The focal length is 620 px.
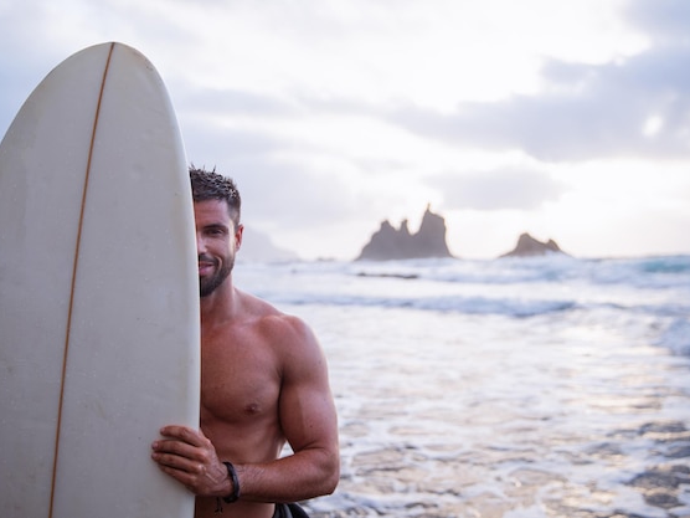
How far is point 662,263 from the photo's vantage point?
796 inches

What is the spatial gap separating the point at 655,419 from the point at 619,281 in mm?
15149

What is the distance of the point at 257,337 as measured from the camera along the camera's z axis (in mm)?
1806

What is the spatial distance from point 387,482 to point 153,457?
2.22 metres

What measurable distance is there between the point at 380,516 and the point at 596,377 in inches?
159

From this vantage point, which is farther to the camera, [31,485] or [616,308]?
[616,308]

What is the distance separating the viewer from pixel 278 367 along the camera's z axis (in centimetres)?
178

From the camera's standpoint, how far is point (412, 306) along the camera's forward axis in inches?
586

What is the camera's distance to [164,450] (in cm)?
165

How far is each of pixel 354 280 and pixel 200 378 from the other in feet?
83.3

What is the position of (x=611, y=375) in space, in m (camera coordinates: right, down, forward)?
(2.76, 1.21, 6.43)

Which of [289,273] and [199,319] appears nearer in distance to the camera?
[199,319]

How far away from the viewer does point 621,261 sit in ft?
75.2

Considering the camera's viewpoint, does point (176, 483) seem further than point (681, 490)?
No

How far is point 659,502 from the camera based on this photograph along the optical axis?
3.27m

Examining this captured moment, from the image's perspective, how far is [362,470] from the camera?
3.77 meters

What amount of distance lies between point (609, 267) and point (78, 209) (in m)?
21.2

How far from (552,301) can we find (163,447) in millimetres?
13106

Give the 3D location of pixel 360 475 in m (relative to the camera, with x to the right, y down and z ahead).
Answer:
(0.09, 1.29, 3.69)

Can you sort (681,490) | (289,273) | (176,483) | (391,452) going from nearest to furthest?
(176,483) < (681,490) < (391,452) < (289,273)

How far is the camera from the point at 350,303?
51.0 ft

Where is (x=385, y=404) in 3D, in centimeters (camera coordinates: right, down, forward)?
(34, 125, 528)

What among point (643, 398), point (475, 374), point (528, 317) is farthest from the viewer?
point (528, 317)
